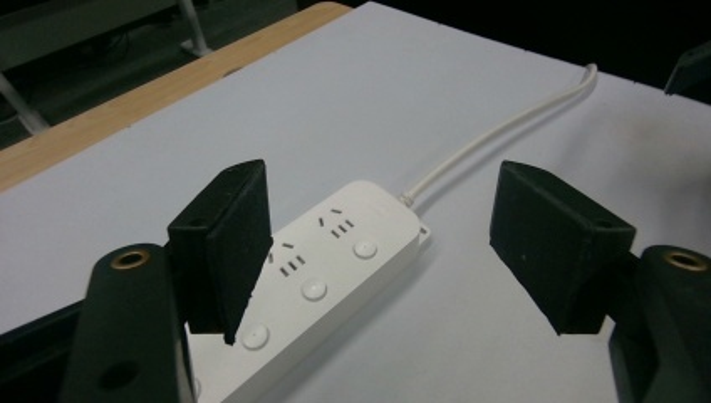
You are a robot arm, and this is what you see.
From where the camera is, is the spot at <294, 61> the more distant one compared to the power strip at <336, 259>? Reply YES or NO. YES.
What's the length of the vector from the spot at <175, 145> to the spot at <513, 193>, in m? Somewhere around 0.346 m.
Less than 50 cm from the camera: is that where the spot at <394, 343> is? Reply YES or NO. YES.
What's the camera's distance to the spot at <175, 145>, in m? Around 0.358 m.
